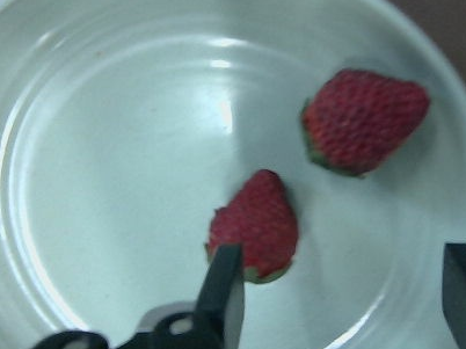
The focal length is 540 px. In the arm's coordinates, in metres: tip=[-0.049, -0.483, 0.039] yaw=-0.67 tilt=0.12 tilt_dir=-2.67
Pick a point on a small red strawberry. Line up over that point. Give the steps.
Small red strawberry: at (257, 219)
Where the gripper would land: (344, 220)
Offset right in the picture ≈ -0.027 m
Offset up in the picture ≈ 0.010 m
Picture right, in the arm's axes = (cos(yaw), sin(yaw)) = (cos(-0.67), sin(-0.67)) = (0.784, -0.621)
Picture up, in the arm's axes = (-sin(yaw), cos(yaw)) = (0.621, 0.784)
Move = offset right × picture right + offset up × picture up = -0.027 × (0.784, -0.621) + 0.010 × (0.621, 0.784) = (-0.015, 0.025) m
New position = tip + move = (-0.049, -0.483) + (-0.015, 0.025) = (-0.064, -0.458) m
Distance to move = √((-0.015)² + 0.025²) = 0.029 m
Lined up before the move (within 0.02 m)? 0.029 ≥ 0.02, so no
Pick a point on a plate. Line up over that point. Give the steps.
Plate: at (103, 108)
Where the gripper would land: (344, 220)
Offset right in the picture ≈ -0.081 m
Offset up in the picture ≈ 0.041 m
Picture right, in the arm's axes = (cos(yaw), sin(yaw)) = (cos(-0.67), sin(-0.67)) = (0.784, -0.621)
Picture up, in the arm's axes = (-sin(yaw), cos(yaw)) = (0.621, 0.784)
Move = offset right × picture right + offset up × picture up = -0.081 × (0.784, -0.621) + 0.041 × (0.621, 0.784) = (-0.038, 0.082) m
New position = tip + move = (-0.049, -0.483) + (-0.038, 0.082) = (-0.087, -0.401) m
Distance to move = √((-0.038)² + 0.082²) = 0.090 m
Lined up before the move (within 0.02 m)? 0.090 ≥ 0.02, so no
